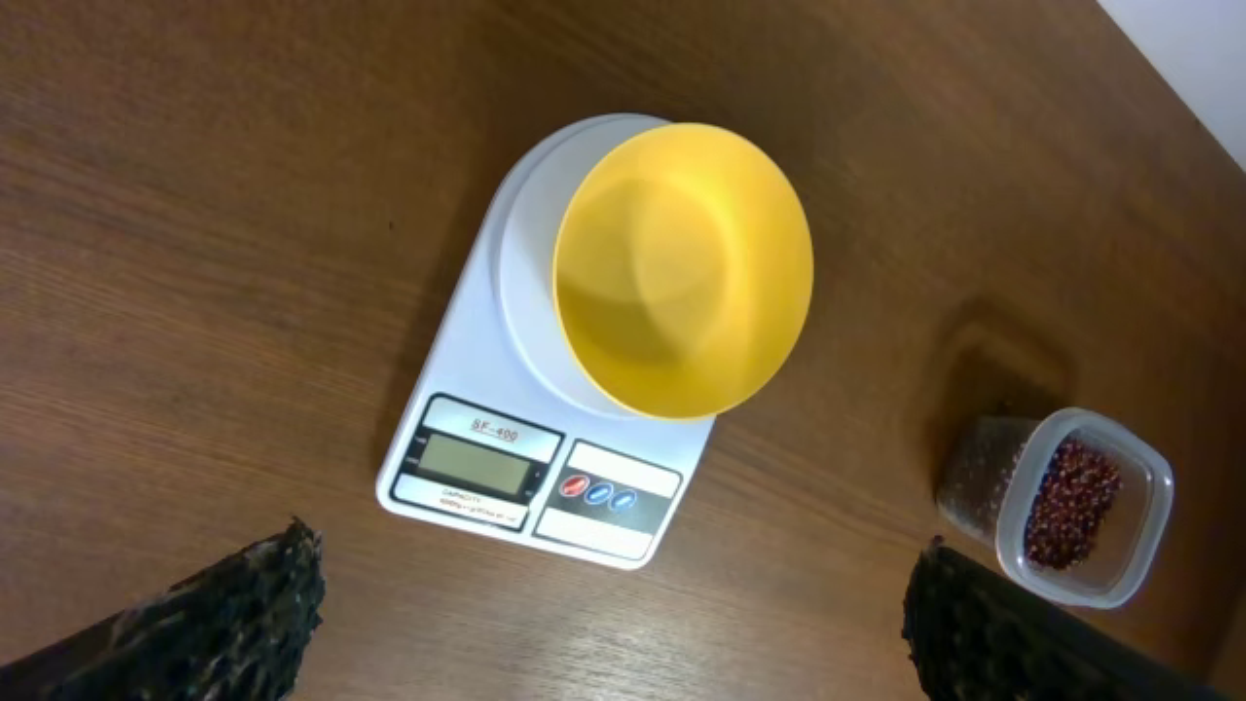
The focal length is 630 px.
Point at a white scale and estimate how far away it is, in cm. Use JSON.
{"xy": [526, 464], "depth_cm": 30.9}
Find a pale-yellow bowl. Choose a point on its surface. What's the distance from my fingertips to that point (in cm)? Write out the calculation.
Where the fingertips would meet: pixel (617, 575), depth ≈ 9.5 cm
Pale-yellow bowl: pixel (682, 250), depth ≈ 30.1 cm
Forward = object depth - fingertip depth = 30.1 - 9.5 = 20.6 cm
Right of the fingertips ≈ 2.9 cm
Down from the fingertips ≈ -8.2 cm
Distance = √(forward² + right² + down²) = √(20.6² + 2.9² + (-8.2)²) = 22.4 cm
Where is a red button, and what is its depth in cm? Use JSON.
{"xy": [573, 487], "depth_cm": 32.1}
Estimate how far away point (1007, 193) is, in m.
0.446
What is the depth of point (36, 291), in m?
0.241
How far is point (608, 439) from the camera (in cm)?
32.1
